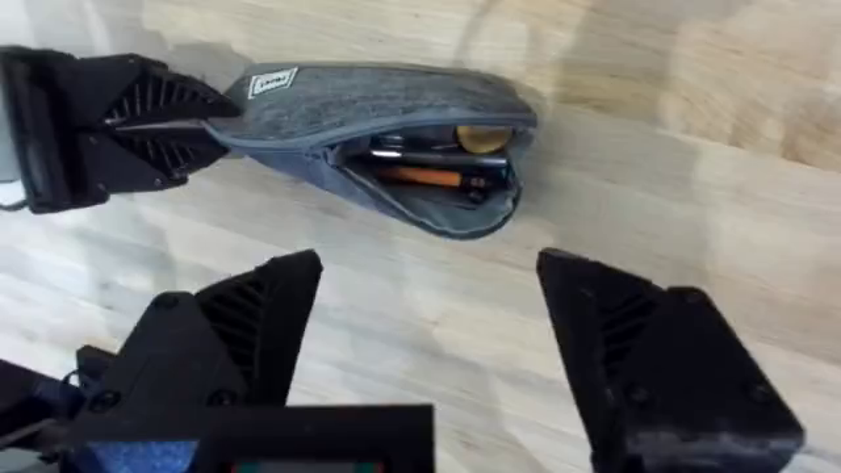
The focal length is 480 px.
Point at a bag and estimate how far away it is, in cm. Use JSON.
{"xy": [322, 109], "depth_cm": 29.6}
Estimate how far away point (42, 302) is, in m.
0.54
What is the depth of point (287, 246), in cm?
43.6
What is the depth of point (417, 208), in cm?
31.4
